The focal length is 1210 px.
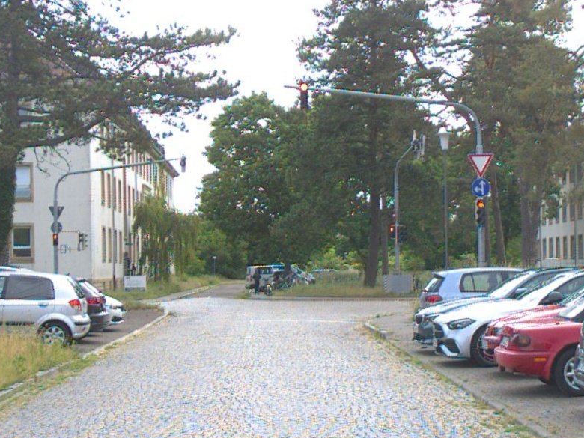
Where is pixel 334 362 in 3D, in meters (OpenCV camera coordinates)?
(0.69, 2.24, 19.86)

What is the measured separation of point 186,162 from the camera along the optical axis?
2495 inches

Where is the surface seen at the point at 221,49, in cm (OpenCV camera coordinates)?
(-267, -608, 4600)

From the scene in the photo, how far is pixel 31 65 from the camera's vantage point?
42.9m

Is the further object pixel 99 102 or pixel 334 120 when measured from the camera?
pixel 334 120

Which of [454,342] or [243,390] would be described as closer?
[243,390]

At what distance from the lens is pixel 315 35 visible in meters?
70.6

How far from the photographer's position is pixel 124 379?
17259mm

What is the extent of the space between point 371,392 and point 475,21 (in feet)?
171

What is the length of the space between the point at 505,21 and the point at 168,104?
2891 cm

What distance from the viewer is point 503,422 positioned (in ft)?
41.1

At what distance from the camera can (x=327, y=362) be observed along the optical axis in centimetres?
1933

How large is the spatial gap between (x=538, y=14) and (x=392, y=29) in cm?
2235

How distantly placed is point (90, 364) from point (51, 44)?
23203 millimetres

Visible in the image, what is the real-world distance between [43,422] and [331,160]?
5331 centimetres

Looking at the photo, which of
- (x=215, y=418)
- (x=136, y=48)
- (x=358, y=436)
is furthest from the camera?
(x=136, y=48)

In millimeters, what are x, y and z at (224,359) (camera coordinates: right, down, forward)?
(-1148, 2259, 20394)

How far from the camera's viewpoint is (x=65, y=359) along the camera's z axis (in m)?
20.8

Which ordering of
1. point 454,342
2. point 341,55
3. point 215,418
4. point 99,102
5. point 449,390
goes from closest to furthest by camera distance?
point 215,418
point 449,390
point 454,342
point 99,102
point 341,55

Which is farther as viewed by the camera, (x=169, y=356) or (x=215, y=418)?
(x=169, y=356)

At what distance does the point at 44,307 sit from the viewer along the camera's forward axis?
2351 cm

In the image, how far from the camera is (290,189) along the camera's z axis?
78944 millimetres

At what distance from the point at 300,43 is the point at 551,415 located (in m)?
57.0
